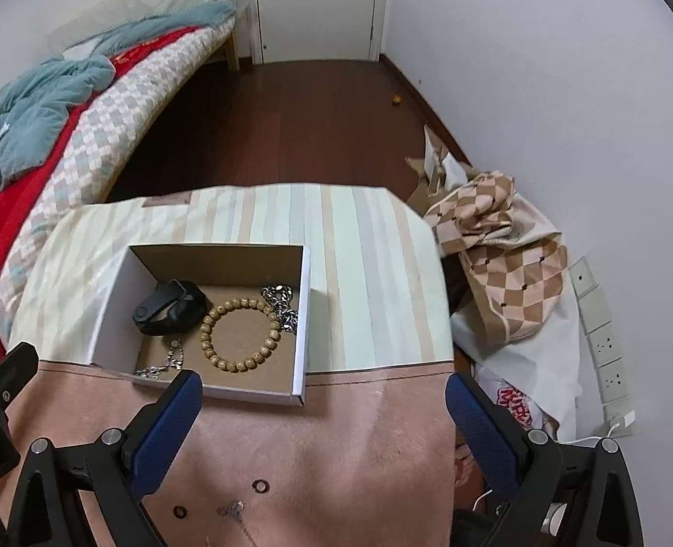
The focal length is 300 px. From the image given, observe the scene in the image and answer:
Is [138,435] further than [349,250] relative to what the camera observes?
No

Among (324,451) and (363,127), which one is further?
(363,127)

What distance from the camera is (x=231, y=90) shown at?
58.42 inches

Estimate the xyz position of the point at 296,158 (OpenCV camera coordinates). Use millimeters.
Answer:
(-154, -462, 1119)

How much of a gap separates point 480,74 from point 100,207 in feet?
3.961

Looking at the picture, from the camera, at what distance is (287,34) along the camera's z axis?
160.1cm

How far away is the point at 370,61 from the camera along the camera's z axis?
1847mm

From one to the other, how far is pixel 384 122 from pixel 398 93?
0.417 metres

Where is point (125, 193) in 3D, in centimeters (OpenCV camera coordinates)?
(-87.8, -34.8, 98.5)

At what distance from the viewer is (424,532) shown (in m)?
0.179

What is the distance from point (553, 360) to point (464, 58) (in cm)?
112.8

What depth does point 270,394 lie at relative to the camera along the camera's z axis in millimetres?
178

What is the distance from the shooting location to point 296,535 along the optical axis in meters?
0.176

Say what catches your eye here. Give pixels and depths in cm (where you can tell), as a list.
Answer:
- checkered bag (504, 260): 63.6 cm
- pink cloth (326, 443): 22.4 cm
- pendant (254, 540)
- wooden bead bracelet (240, 335)
- open cardboard box (302, 308): 21.1 cm
- black band (169, 309)

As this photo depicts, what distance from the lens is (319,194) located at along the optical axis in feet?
1.207

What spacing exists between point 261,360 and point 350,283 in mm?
119

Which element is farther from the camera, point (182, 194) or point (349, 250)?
point (182, 194)

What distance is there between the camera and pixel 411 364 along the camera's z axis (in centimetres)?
26.4
